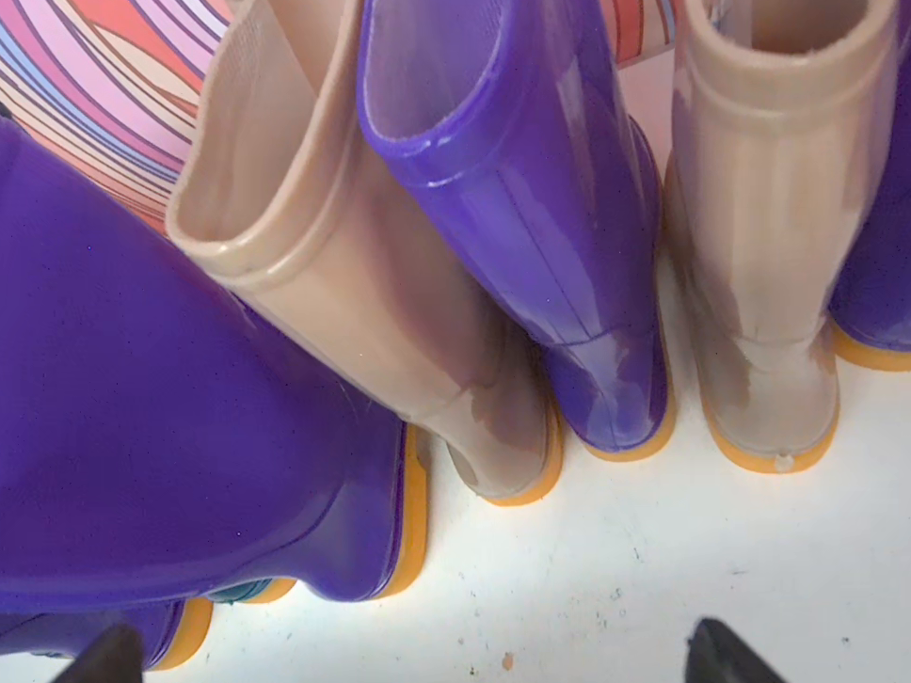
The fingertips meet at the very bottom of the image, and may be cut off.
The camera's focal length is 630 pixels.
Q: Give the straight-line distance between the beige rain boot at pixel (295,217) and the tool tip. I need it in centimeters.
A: Estimated at 9 cm.
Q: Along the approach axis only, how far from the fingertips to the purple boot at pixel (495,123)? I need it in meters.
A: Approx. 0.08 m.
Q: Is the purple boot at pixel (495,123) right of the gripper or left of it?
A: My answer: right.
